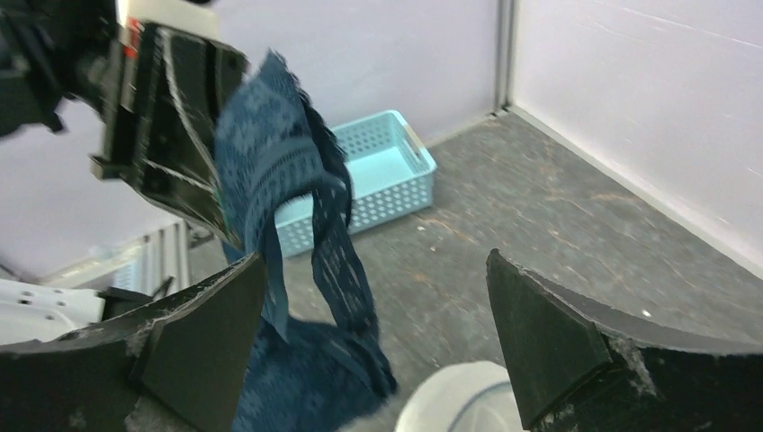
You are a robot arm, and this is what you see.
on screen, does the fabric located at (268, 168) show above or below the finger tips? The fabric located at (268, 168) appears above the finger tips in the picture.
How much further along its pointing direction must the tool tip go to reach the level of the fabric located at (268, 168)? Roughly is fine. Roughly 4 cm.
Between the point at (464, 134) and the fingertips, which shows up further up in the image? In the image, the point at (464, 134) appears further up.
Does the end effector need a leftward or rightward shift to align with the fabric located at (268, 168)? Looks like left.
